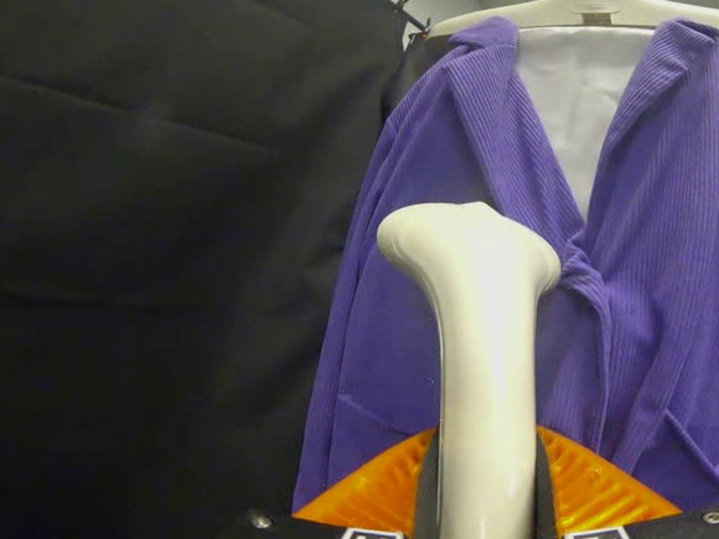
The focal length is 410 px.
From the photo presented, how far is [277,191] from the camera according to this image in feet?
2.748

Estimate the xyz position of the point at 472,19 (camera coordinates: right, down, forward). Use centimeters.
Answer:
(9.9, -31.3, 35.1)

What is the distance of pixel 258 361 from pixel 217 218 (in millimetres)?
326

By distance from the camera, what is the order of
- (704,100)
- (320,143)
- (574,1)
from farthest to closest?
(320,143)
(574,1)
(704,100)

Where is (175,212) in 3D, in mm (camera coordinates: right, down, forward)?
(-344, -110, 685)

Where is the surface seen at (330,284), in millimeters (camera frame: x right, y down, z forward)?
(-67, 38, 920)

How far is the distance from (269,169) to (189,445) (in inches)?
26.55

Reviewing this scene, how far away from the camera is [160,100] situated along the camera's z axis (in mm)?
620

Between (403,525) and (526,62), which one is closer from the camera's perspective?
(403,525)

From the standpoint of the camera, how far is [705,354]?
0.159 meters

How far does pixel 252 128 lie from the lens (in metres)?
0.776

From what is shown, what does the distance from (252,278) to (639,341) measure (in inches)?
28.68

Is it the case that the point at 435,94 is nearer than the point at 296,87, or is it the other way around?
the point at 435,94

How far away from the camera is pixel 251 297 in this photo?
0.803m

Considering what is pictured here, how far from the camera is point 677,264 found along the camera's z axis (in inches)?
6.84

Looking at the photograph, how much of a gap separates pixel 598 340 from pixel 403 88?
110.3 cm

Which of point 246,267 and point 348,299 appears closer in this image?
point 348,299

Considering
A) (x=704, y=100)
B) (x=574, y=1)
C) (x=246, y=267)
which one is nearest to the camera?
(x=704, y=100)

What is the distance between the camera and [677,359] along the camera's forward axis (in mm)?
157

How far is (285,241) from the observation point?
85.4cm

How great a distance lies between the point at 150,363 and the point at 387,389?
600 millimetres

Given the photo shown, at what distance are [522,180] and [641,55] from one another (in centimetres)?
16.9

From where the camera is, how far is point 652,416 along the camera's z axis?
0.156m
